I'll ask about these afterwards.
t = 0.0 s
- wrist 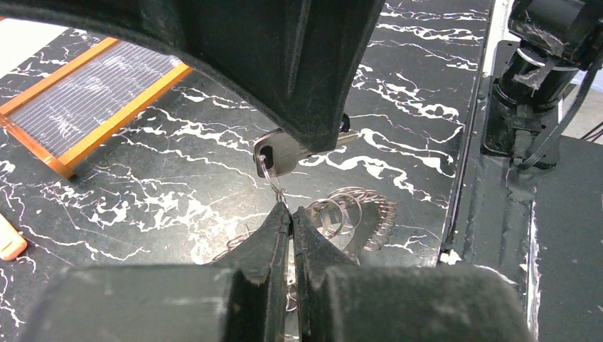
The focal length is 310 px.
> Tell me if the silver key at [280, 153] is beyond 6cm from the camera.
Yep
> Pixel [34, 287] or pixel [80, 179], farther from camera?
Pixel [80, 179]
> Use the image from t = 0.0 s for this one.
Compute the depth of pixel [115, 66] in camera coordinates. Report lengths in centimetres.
47.8cm
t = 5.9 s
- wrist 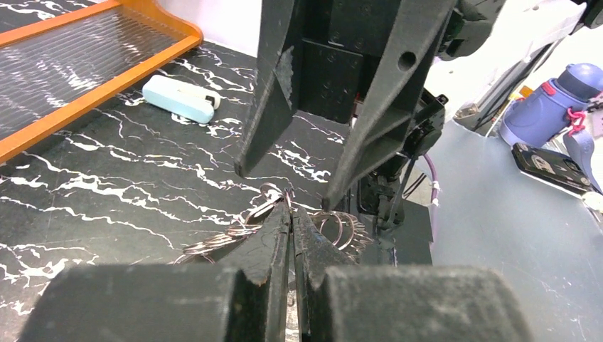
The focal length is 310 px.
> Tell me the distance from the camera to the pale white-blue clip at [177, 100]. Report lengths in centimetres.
44.1cm
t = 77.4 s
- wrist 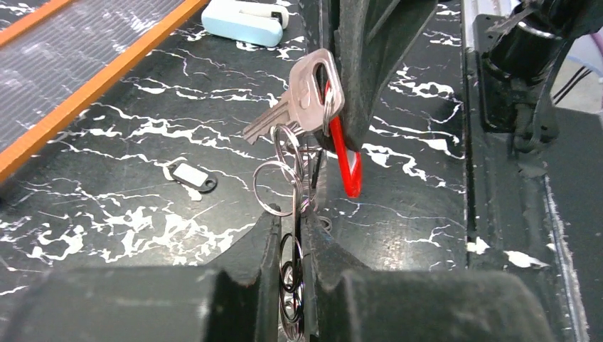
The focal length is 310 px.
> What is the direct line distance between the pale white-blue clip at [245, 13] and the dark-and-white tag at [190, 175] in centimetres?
22.2cm
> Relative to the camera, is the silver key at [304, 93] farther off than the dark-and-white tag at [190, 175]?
Nope
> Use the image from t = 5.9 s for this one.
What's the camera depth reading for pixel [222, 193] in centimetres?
38.7cm
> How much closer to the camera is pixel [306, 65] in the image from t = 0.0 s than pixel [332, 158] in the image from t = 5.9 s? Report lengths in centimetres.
38.4cm
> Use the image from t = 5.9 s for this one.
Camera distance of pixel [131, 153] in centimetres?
38.8cm
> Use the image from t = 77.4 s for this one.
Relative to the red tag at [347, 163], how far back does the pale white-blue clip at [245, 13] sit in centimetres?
26.3cm
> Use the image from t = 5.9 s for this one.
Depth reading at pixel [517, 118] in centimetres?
67.0cm
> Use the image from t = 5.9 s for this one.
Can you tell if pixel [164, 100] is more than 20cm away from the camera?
Yep
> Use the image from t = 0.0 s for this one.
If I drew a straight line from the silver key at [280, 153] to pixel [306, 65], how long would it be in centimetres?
4.5cm
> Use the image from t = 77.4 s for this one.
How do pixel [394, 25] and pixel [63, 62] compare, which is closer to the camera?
Pixel [394, 25]
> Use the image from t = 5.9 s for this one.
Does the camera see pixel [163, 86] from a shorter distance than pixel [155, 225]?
Nope
